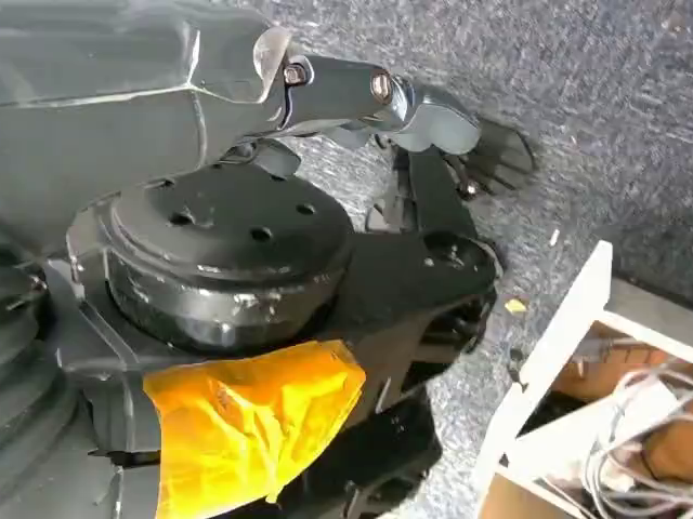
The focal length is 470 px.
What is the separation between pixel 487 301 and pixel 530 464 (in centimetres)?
46.0

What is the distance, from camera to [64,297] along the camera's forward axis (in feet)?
0.638

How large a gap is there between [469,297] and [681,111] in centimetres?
41.7

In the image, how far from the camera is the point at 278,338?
0.655 feet

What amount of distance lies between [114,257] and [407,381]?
7.50 inches

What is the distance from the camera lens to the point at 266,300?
0.179m

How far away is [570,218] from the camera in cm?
61.0

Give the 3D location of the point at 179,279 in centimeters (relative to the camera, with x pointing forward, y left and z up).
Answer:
(17.2, 6.2, -0.7)

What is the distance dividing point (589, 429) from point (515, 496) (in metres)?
0.211

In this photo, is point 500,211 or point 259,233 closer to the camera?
point 259,233

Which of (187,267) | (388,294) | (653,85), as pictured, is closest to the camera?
(187,267)

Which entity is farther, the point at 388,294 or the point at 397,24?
the point at 397,24

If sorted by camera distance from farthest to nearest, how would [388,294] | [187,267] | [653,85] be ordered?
[653,85] → [388,294] → [187,267]

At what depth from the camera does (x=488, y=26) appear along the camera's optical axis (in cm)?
56.8

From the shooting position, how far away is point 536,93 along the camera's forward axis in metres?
0.572

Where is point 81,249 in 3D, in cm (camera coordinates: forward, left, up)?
(18.0, 10.2, 0.4)

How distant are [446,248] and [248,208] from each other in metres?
0.171

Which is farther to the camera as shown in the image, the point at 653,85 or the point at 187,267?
the point at 653,85

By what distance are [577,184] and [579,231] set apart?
0.065m

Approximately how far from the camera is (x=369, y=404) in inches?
11.15

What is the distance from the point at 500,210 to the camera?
0.654 m

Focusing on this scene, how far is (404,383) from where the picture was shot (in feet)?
0.967

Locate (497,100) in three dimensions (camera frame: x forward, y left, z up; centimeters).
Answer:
(59.8, -19.6, 20.7)
